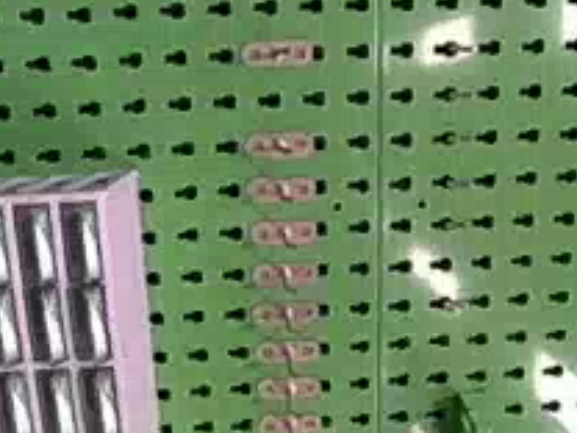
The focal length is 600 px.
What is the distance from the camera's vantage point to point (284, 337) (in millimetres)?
728

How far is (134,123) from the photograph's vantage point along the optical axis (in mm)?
666

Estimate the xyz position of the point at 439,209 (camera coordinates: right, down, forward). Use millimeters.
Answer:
(178, -8, 707)

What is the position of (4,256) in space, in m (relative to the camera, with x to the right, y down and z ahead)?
(-0.254, 0.036, 0.530)

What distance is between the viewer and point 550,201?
714 millimetres

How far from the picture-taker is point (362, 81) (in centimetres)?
67.1

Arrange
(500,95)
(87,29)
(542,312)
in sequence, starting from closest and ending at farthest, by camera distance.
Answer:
(87,29), (500,95), (542,312)

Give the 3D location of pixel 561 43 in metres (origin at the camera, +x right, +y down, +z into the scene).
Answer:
(0.307, -0.195, 0.676)

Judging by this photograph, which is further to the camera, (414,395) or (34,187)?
(414,395)

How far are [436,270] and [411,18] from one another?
29.2 centimetres

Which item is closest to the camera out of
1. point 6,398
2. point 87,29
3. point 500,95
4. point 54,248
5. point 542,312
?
point 54,248

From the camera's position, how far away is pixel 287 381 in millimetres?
741

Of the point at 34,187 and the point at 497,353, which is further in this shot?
the point at 497,353

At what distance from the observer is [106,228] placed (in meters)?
0.538

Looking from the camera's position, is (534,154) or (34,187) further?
(534,154)

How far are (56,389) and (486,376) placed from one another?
1.675 ft

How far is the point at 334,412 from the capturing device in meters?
0.752

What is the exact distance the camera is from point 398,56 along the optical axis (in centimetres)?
69.6

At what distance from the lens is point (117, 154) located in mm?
671

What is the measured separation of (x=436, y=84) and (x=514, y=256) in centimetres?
22.9

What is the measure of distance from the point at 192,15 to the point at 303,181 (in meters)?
0.218

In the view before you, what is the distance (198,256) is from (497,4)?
446 mm

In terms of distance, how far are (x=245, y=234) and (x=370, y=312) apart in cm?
18.0
